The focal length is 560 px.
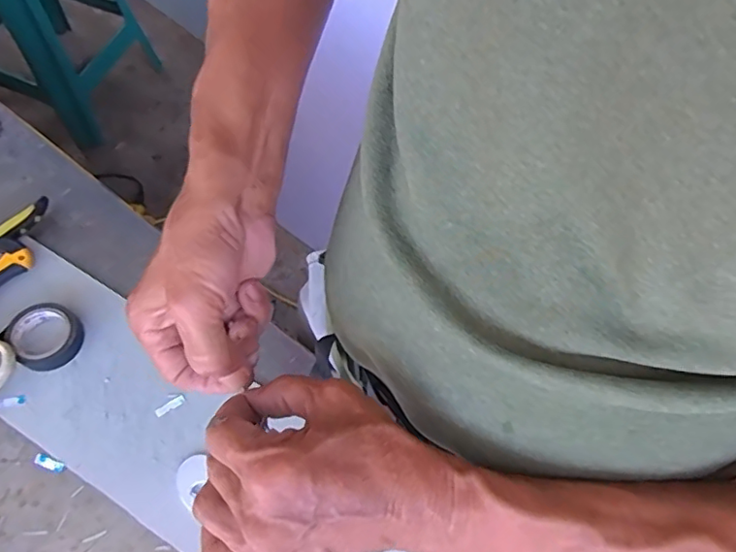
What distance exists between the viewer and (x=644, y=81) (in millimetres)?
176

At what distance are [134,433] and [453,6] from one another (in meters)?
0.413

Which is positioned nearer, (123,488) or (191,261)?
(191,261)

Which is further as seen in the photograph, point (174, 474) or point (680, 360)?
point (174, 474)

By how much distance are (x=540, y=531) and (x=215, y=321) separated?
7.37 inches

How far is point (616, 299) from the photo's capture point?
24.5cm

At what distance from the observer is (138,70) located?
1721 mm

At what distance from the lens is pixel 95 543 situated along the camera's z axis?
433 millimetres

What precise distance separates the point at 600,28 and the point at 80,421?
18.84 inches

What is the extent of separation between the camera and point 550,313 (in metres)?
0.251

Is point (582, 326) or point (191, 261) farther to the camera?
point (191, 261)

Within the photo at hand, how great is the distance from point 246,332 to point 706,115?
26.2cm

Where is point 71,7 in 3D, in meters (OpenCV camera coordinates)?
(-0.918, -0.830, 1.772)

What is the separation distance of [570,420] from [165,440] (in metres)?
0.344

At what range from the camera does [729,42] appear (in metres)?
0.152

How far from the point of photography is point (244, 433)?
260 mm

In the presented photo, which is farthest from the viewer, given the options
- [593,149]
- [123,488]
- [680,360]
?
[123,488]

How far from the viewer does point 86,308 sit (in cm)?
50.8

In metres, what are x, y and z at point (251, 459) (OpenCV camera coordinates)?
(-0.051, 0.080, 0.244)

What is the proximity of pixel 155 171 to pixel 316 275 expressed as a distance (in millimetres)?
1192

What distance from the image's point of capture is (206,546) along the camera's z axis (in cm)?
27.7

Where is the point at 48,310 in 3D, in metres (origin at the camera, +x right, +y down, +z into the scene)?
(-0.285, 0.031, 0.502)

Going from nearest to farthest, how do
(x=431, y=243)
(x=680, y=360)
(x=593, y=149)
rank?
1. (x=593, y=149)
2. (x=680, y=360)
3. (x=431, y=243)
